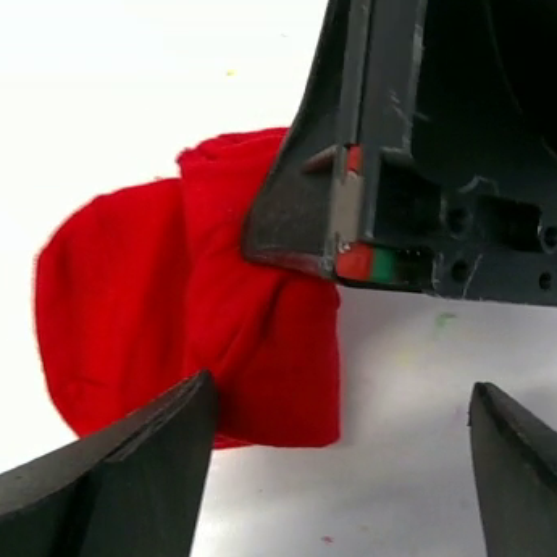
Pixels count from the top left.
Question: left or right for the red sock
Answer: left

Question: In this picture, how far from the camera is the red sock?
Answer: ~18.6 centimetres

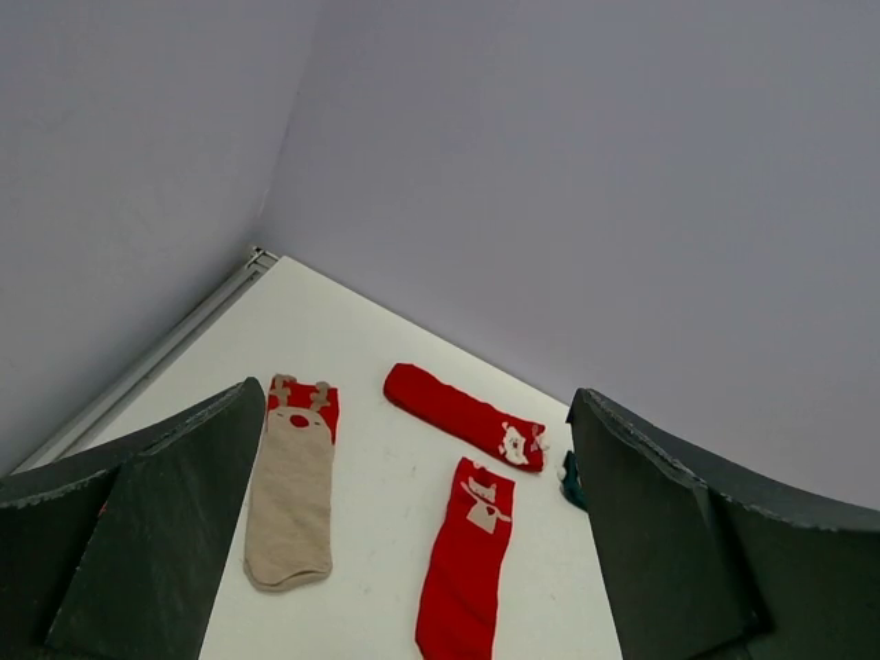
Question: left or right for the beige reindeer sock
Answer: left

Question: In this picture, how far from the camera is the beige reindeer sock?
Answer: ~51.1 centimetres

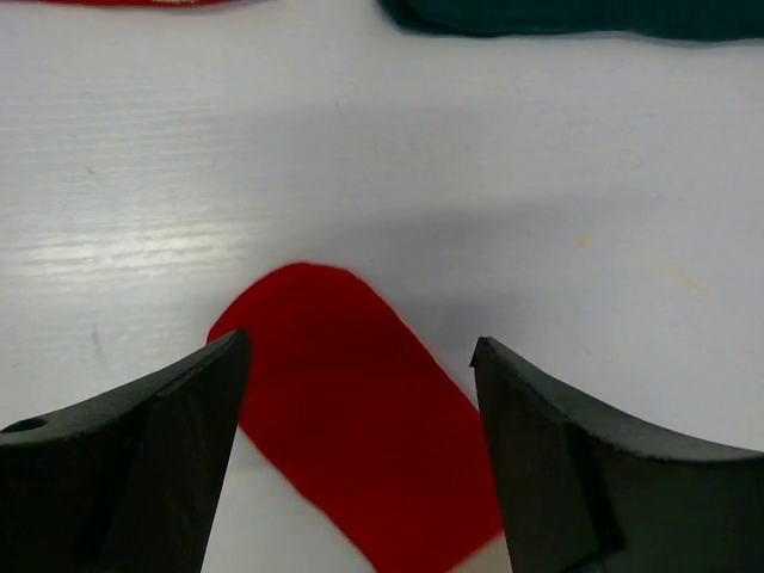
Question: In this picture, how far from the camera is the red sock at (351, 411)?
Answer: ~19.4 centimetres

